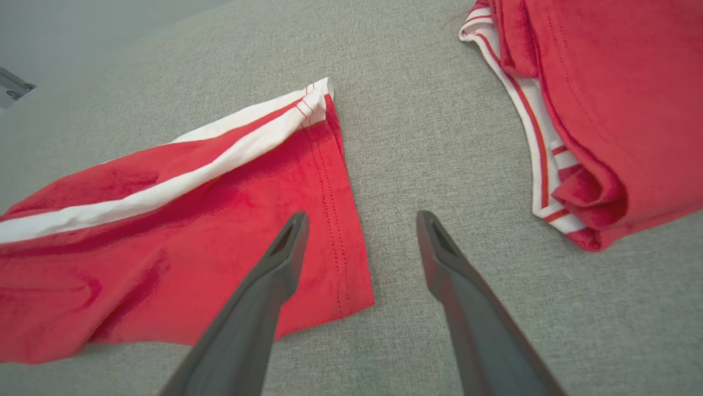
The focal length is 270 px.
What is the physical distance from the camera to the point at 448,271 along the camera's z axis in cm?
8.2

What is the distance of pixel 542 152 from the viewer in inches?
5.99

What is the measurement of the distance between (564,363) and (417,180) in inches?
4.62

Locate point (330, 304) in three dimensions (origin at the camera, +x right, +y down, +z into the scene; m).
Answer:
(-0.010, 0.056, 0.139)

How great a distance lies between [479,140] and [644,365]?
0.451 feet

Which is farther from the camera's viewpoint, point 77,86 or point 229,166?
point 77,86

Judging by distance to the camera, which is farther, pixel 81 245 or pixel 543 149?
pixel 81 245

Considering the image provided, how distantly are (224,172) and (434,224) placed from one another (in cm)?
12.5

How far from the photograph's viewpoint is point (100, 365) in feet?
0.602

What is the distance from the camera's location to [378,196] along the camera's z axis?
16.9 centimetres

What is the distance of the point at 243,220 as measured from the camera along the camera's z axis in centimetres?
16.3

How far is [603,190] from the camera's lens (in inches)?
4.33

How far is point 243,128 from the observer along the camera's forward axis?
0.584ft

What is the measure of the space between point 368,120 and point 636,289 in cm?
17.3

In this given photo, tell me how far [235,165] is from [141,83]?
0.227 m

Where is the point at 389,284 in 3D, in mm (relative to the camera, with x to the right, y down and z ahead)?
(22, 50, 153)

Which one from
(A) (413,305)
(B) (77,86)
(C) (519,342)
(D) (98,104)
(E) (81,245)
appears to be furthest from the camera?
(B) (77,86)

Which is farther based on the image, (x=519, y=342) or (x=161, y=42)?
(x=161, y=42)

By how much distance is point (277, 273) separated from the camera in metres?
0.079

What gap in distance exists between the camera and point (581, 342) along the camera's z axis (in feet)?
0.413

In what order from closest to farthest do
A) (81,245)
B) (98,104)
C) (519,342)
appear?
(519,342) → (81,245) → (98,104)

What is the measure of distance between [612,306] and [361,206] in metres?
0.137

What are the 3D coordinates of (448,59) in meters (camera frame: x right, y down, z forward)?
(0.071, -0.098, 0.193)
